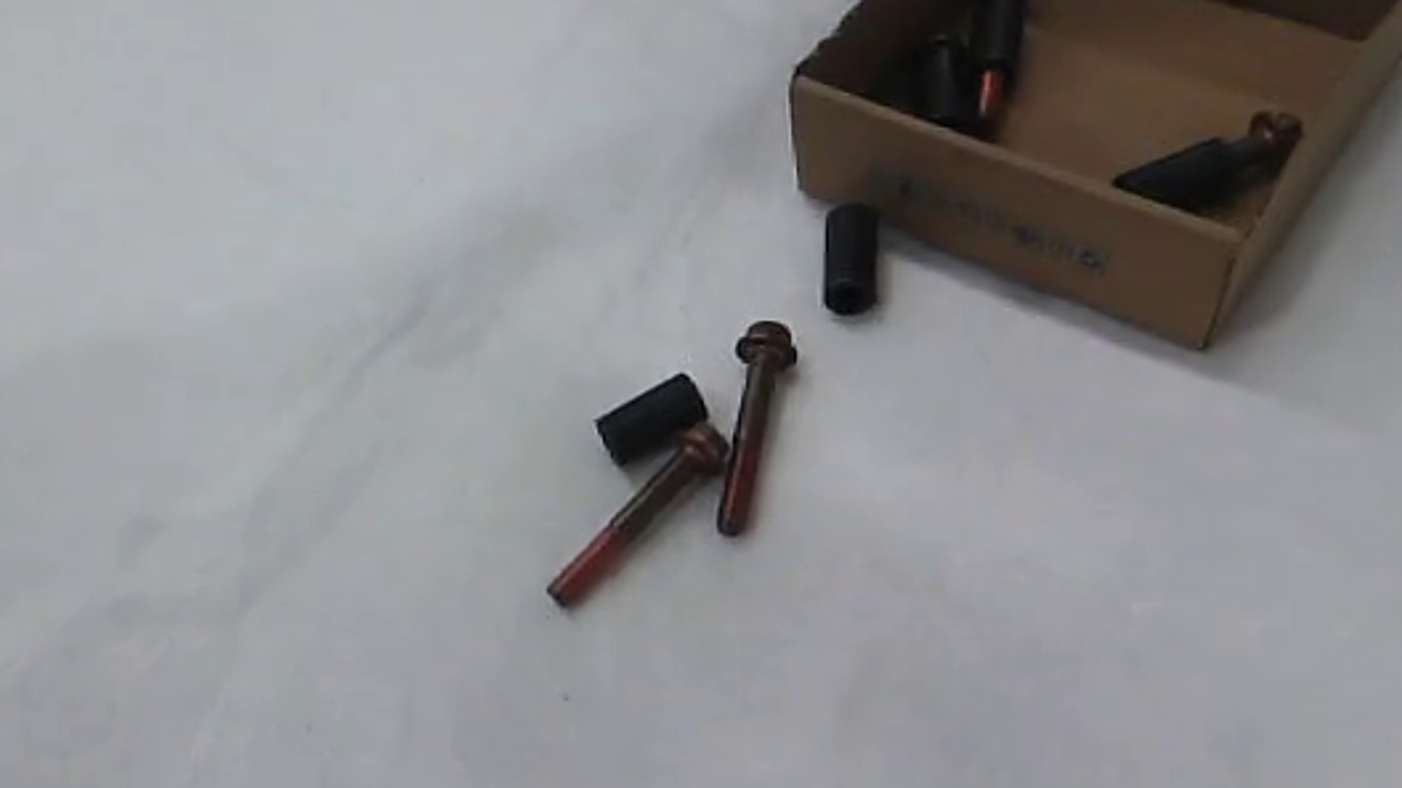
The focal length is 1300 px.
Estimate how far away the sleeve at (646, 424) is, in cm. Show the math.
Real size ≈ 3.5 cm
Edges: (604, 447), (700, 395)
Size in the image = √((700 - 604)² + (447 - 395)²) = 109 px
Depth = focal length · real size / size in the image = 1300 · 3.5 / 109 = 41.7 cm
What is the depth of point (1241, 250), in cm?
36.7
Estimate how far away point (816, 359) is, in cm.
43.2
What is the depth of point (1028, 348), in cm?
41.8
